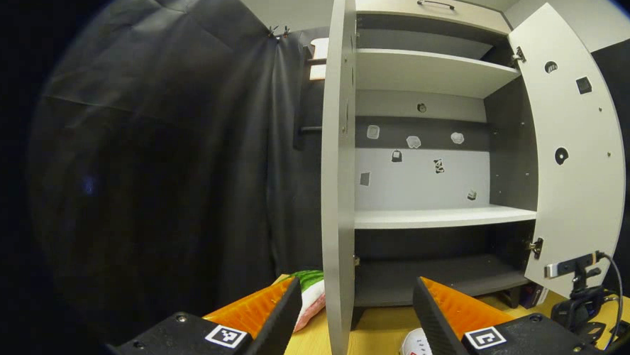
Prompt: How far is pixel [302, 25] from me, looking through this camera?
Response: 103.2 centimetres

Prompt: Find how much deeper pixel [292, 244] is than pixel [428, 285] in this image.
Response: 82.1 centimetres

Prompt: How far is pixel [292, 244] to pixel [356, 96]?
Response: 71.4 centimetres

Prompt: pixel [248, 135] or pixel [178, 202] nearer to camera
Response: pixel [178, 202]

Prompt: Let me check the distance from pixel [248, 135] to pixel [178, 202].
Response: 44.0 centimetres

Prompt: So how far away from us is pixel [269, 322] in this picture?
Response: 8.8 centimetres

Prompt: Let me know the depth of pixel [356, 96].
Response: 69.2 centimetres

